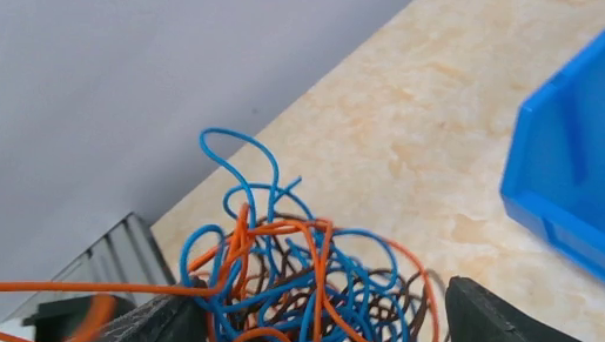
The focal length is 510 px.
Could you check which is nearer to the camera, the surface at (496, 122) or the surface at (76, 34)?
The surface at (496, 122)

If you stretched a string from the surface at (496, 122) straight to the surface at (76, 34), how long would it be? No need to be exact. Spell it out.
Forty-five centimetres

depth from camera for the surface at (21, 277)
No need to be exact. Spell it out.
Sixty-six centimetres

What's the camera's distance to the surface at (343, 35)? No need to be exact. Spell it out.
Seventy-two centimetres

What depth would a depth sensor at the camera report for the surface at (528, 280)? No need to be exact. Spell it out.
Thirty-six centimetres

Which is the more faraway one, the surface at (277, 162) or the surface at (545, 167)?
The surface at (277, 162)

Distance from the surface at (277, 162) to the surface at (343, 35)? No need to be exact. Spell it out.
Twenty-three centimetres

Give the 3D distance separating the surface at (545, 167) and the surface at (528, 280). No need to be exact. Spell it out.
Nine centimetres

